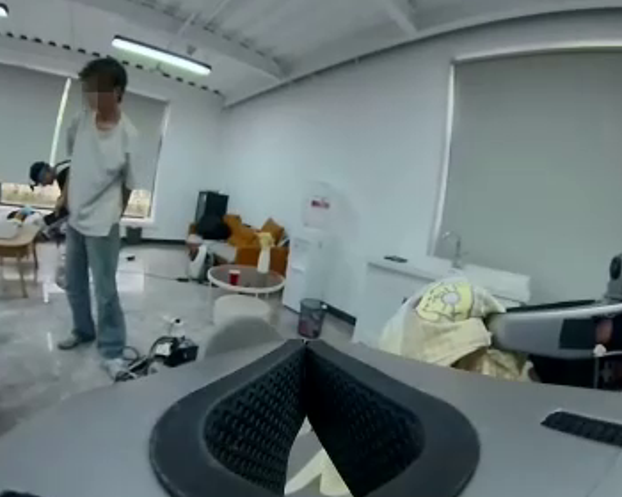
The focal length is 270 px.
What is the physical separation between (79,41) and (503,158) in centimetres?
504.4

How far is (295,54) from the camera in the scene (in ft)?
8.762

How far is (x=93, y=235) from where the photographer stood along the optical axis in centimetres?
115.0

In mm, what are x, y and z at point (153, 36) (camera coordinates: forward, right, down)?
(2328, -1901, -2520)

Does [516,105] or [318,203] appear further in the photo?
[318,203]

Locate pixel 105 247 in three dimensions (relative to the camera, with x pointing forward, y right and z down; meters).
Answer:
(1.198, -1.070, 0.023)

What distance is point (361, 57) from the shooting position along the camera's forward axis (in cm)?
237.6

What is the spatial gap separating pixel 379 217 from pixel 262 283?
3.809 feet

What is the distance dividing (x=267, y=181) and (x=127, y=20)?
2.449m

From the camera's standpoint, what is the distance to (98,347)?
128.5 cm

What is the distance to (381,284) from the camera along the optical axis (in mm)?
1760

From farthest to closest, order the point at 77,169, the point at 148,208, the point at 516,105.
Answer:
the point at 148,208 > the point at 516,105 > the point at 77,169

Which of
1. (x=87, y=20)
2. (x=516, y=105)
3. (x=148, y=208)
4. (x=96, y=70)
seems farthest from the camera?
(x=148, y=208)

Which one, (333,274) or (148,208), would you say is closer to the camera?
(333,274)

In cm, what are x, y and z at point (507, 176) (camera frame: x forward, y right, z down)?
(168.0, 143.9, -48.4)

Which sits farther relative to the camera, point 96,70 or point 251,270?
point 251,270

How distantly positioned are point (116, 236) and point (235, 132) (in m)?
3.324

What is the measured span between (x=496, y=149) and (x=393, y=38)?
1.339m

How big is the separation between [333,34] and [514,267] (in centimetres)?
267.5

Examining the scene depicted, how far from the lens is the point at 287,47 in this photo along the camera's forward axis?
2.536 meters

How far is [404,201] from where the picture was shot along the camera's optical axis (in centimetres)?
217.4

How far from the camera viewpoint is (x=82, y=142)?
102.0 cm

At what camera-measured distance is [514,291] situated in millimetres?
1229
